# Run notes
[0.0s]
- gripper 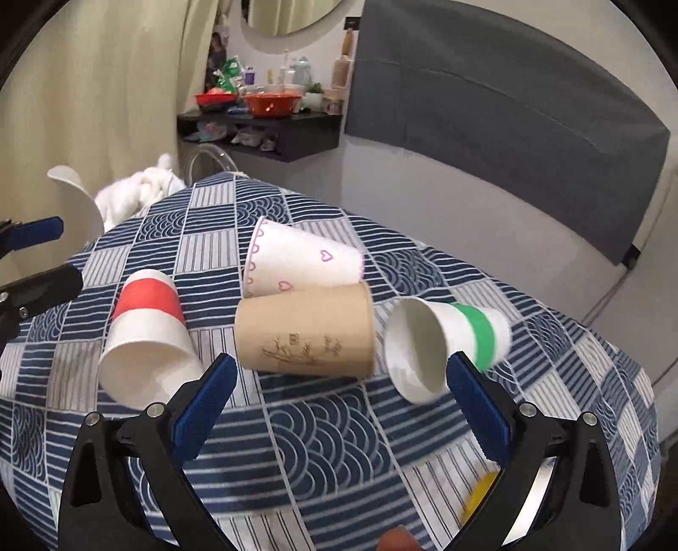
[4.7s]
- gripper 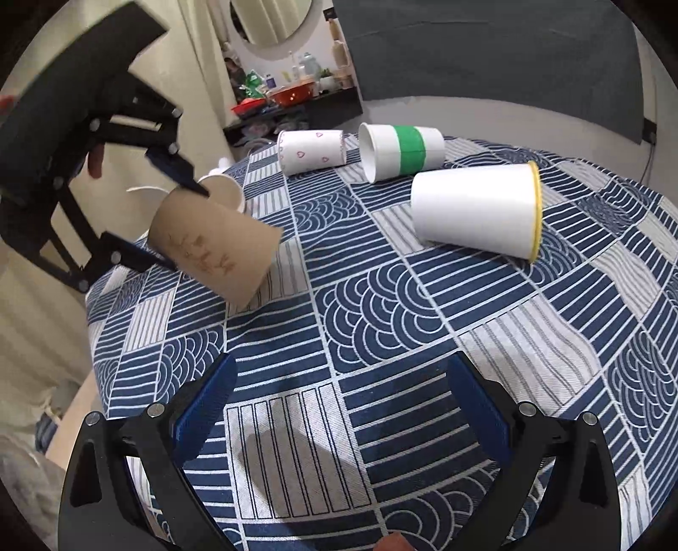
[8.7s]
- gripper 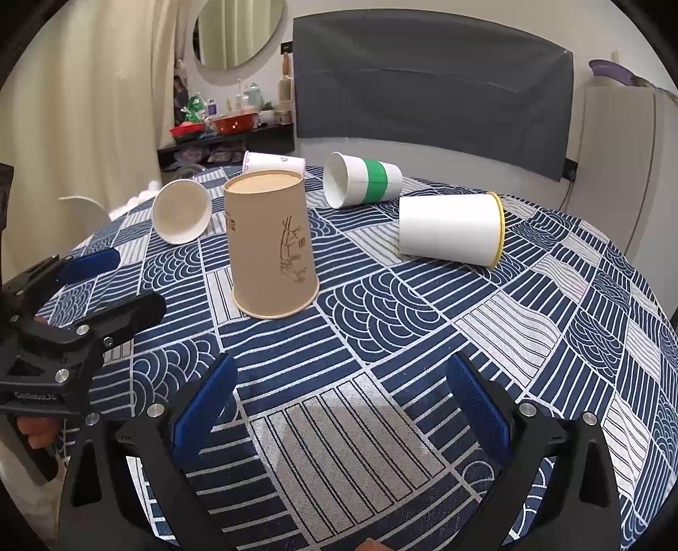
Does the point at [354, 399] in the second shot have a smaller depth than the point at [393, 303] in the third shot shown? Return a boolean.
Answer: True
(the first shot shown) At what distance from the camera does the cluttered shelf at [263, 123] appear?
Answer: About 0.628 m
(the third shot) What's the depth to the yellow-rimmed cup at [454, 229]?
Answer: About 0.197 m
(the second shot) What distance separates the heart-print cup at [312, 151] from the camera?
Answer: About 0.325 m
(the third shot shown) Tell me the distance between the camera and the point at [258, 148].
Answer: About 0.852 m
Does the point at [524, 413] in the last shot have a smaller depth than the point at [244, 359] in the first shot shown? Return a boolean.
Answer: True
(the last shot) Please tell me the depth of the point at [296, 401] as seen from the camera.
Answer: About 0.128 m
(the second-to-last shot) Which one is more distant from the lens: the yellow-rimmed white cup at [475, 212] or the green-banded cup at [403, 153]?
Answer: The green-banded cup
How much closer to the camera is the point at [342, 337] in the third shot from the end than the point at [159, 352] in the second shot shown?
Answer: 0.037 m
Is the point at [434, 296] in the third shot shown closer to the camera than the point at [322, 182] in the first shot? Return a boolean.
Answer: True
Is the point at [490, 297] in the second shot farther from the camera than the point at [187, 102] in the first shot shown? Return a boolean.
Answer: False
